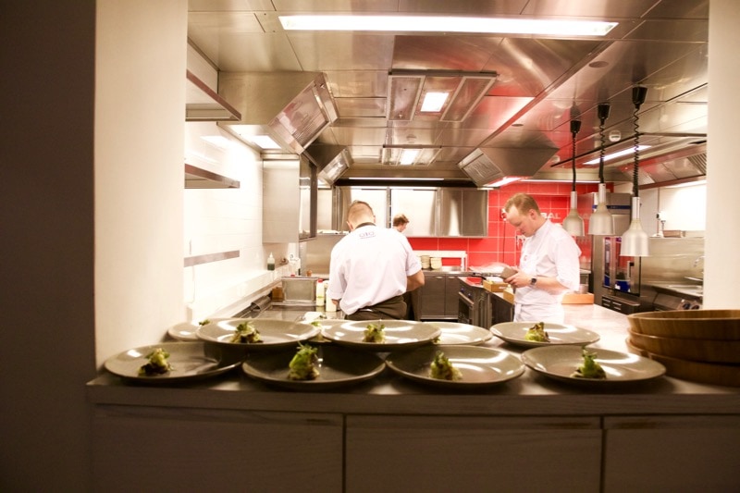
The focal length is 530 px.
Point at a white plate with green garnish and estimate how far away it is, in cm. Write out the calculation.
Pixel: (605, 359)
Edge pixels: (522, 359), (664, 372)
Apparent size = √((664 − 522)² + (372 − 359)²) = 143 px
True size ≈ 31.1 cm
Distance = focal length × true size ÷ apparent size = 530 × 31.1 ÷ 143 = 115.3 cm
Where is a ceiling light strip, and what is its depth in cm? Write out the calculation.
Pixel: (446, 26)
Edge pixels: (279, 18), (612, 26)
Apparent size = √((612 − 279)² + (26 − 18)²) = 333 px
True size ≈ 106.1 cm
Distance = focal length × true size ÷ apparent size = 530 × 106.1 ÷ 333 = 168.9 cm
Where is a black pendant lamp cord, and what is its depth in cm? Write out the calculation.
Pixel: (635, 118)
Edge pixels: (635, 196), (638, 86)
Apparent size = √((638 − 635)² + (196 − 86)²) = 110 px
True size ≈ 46.6 cm
Distance = focal length × true size ÷ apparent size = 530 × 46.6 ÷ 110 = 224.5 cm
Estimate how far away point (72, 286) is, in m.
1.10
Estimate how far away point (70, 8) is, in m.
1.09
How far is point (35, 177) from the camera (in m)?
1.10
